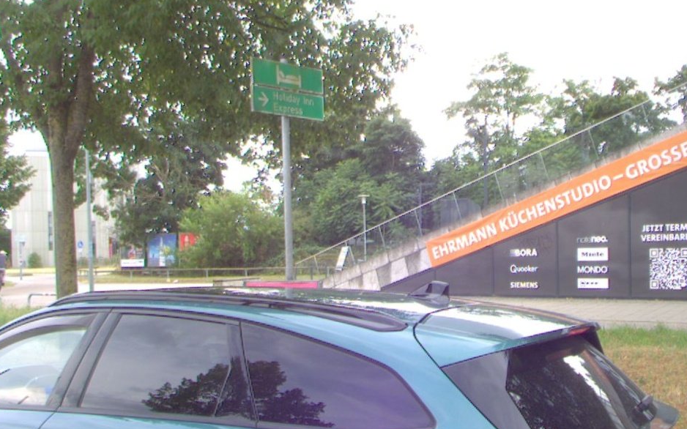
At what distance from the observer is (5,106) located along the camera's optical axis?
9.63 metres

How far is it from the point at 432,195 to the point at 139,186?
25500 millimetres

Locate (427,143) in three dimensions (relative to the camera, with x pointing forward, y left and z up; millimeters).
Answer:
(56915, -6683, 5357)

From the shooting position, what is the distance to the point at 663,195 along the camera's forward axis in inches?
688

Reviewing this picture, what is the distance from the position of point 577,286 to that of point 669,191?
11.0 feet

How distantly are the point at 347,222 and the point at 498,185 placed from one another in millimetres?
10998

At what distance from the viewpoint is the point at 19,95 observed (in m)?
8.79

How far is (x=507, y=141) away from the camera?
50700mm

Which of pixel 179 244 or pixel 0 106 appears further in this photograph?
pixel 179 244

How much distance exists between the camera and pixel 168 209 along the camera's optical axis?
59639mm

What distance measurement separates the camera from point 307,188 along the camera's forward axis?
59605 millimetres

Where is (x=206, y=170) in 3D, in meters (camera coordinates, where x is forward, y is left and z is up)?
(61.44, 11.21, 3.47)

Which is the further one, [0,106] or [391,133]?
[391,133]

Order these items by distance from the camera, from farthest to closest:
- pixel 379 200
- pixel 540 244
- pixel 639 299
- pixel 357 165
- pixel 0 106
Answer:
pixel 357 165 > pixel 379 200 > pixel 540 244 > pixel 639 299 > pixel 0 106

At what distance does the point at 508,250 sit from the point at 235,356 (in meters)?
17.5

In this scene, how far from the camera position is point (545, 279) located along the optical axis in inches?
766

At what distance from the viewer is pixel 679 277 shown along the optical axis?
56.2 ft

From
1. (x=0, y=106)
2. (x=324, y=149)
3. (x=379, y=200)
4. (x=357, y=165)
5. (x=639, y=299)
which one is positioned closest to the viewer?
(x=324, y=149)

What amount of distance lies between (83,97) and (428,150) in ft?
164

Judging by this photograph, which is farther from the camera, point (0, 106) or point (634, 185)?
point (634, 185)

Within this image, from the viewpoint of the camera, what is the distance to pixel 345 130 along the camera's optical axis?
8818 millimetres

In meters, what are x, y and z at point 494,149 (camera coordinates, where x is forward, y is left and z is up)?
(52.71, -11.17, 4.60)

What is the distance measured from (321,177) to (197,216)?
401 inches
